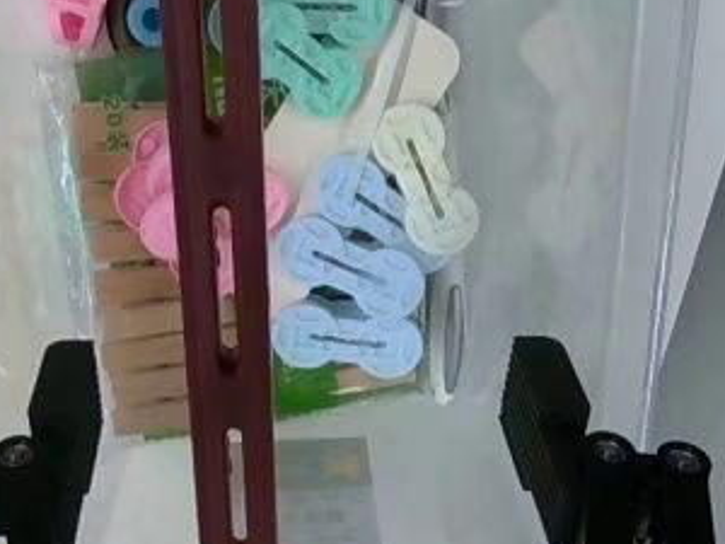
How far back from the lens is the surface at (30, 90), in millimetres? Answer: 330 mm
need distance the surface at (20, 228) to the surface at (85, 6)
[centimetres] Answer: 9.0 cm
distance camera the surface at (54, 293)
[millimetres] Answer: 363 mm
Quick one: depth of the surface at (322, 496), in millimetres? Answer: 360 mm
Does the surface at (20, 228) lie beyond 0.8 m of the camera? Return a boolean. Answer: false
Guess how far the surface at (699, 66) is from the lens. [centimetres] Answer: 35.6 cm
